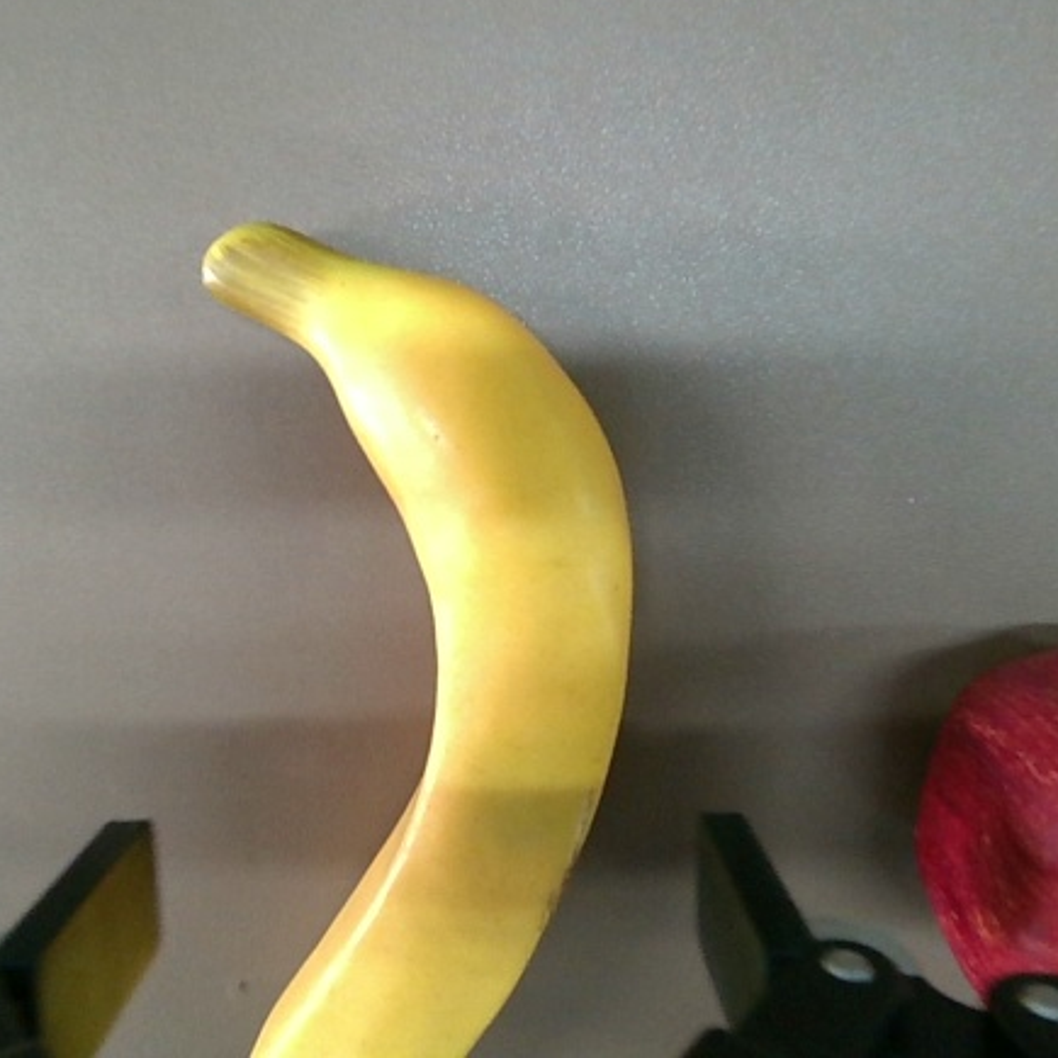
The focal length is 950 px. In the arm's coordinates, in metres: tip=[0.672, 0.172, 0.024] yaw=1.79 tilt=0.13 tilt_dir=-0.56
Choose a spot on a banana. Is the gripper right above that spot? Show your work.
Banana: at (480, 439)
Where the gripper would land: (432, 841)
Error right in the picture ≈ 0.010 m
Error up in the picture ≈ 0.071 m
Picture right, in the arm's axes = (cos(yaw), sin(yaw)) = (cos(1.79), sin(1.79)) = (-0.217, 0.976)
Picture up, in the arm's axes = (-sin(yaw), cos(yaw)) = (-0.976, -0.217)
Move = error right × picture right + error up × picture up = 0.010 × (-0.217, 0.976) + 0.071 × (-0.976, -0.217) = (-0.071, -0.006) m
Goal = tip + move = (0.672, 0.172) + (-0.071, -0.006) = (0.601, 0.166) m
Distance to move = √((-0.071)² + (-0.006)²) = 0.071 m
Lined up (within 0.02 m)? 0.071 ≥ 0.02, so no
